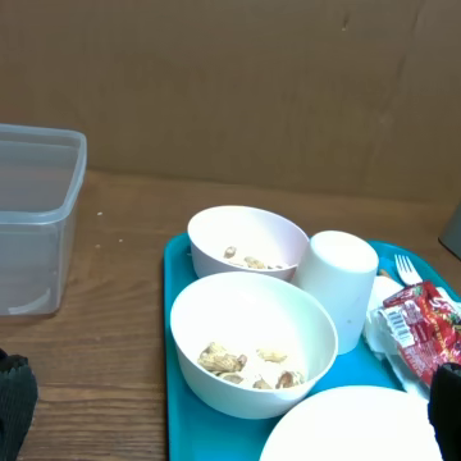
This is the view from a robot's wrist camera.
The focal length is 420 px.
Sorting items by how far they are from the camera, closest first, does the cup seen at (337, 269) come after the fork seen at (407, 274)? no
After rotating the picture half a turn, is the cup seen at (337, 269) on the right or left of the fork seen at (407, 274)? right
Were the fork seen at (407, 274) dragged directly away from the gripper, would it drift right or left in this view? right
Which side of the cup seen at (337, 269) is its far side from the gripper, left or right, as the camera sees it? right
